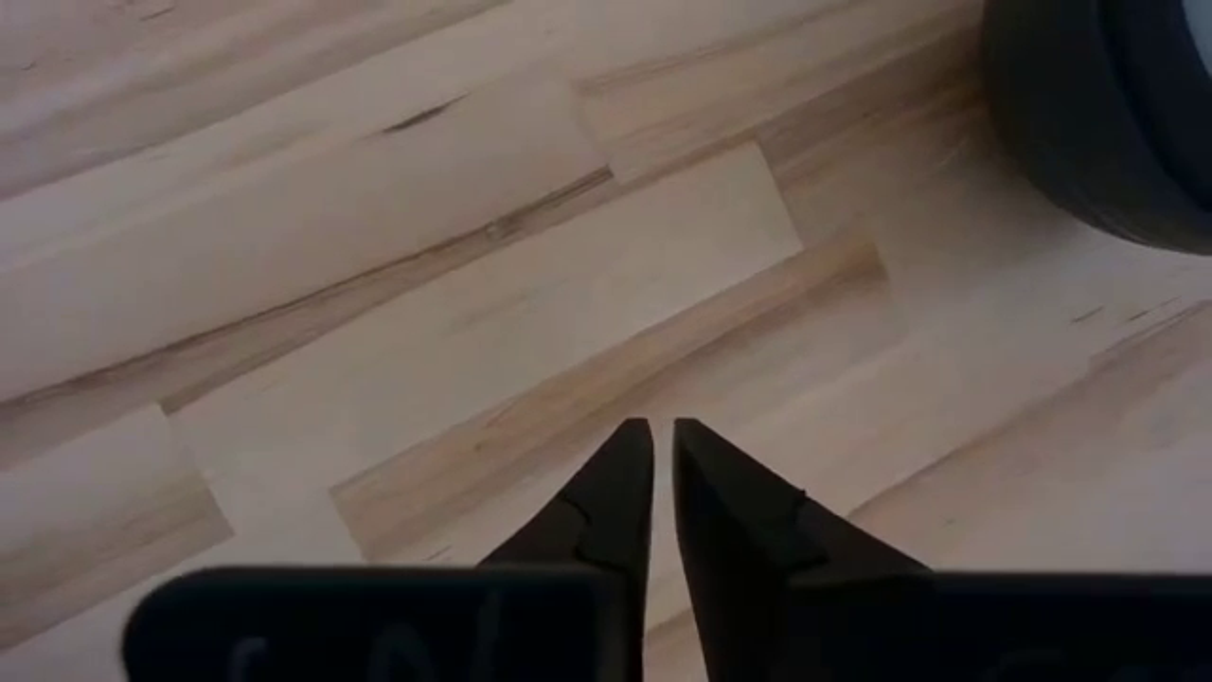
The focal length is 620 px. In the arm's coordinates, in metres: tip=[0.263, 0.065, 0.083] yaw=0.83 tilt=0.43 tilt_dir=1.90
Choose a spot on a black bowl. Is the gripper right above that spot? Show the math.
Black bowl: at (1095, 69)
Spot straight below the gripper: (581, 411)
Offset right in the image ≈ 0.114 m
Offset up in the image ≈ 0.088 m
Image right, in the arm's axes = (cos(yaw), sin(yaw)) = (cos(0.83), sin(0.83)) = (0.675, 0.738)
Image up, in the arm's axes = (-sin(yaw), cos(yaw)) = (-0.738, 0.675)
Move = offset right * image right + offset up * image up = 0.114 * (0.675, 0.738) + 0.088 * (-0.738, 0.675) = (0.012, 0.144) m
New position = tip + move = (0.263, 0.065) + (0.012, 0.144) = (0.275, 0.209) m
Distance to move = sqrt(0.012^2 + 0.144^2) = 0.144 m
Lined up (within 0.02 m)? 0.144 >= 0.02, so no
